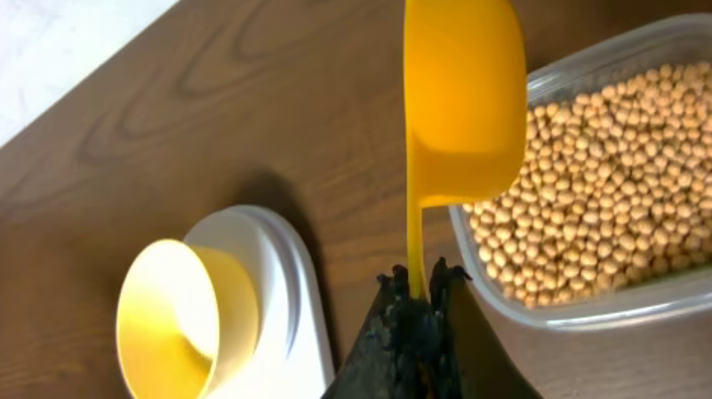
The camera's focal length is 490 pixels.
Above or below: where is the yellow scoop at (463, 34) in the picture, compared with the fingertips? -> above
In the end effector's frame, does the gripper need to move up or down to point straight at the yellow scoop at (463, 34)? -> up
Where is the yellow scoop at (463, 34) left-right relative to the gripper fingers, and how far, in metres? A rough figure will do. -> 0.01 m to the right
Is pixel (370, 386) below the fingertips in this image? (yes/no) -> yes
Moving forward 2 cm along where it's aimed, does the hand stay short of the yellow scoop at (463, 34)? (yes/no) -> yes
